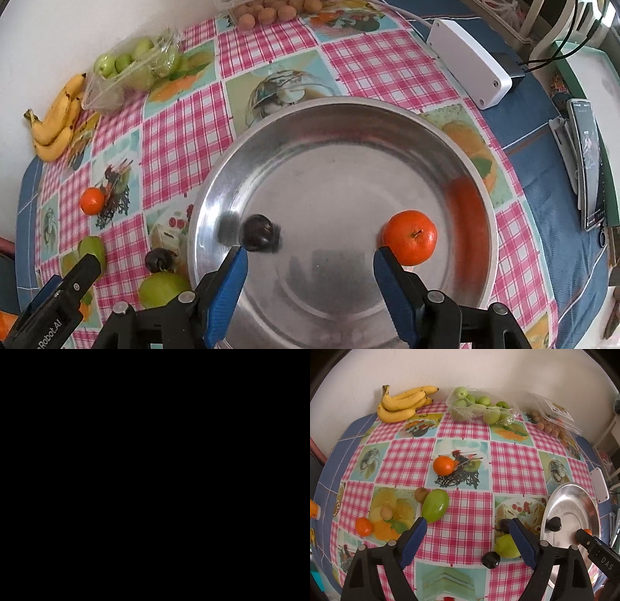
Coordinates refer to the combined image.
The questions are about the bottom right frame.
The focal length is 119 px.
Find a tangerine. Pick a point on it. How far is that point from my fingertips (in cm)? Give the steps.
Where the fingertips would meet: pixel (466, 516), depth ≈ 13.1 cm
Tangerine: pixel (444, 465), depth ≈ 19.4 cm
Ahead = object depth - fingertip depth = 19.4 - 13.1 = 6.3 cm
Right of the fingertips ≈ -3.8 cm
Down from the fingertips ≈ -6.8 cm
Total distance = √(ahead² + right² + down²) = √(6.3² + (-3.8)² + (-6.8)²) = 10.0 cm
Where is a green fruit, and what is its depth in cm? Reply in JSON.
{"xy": [506, 546], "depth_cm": 14.1}
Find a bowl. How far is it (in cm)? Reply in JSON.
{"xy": [562, 496], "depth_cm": 19.7}
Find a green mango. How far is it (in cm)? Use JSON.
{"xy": [435, 506], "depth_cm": 16.2}
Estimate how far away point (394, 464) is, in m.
0.224
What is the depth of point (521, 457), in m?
0.242
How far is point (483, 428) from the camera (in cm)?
27.3
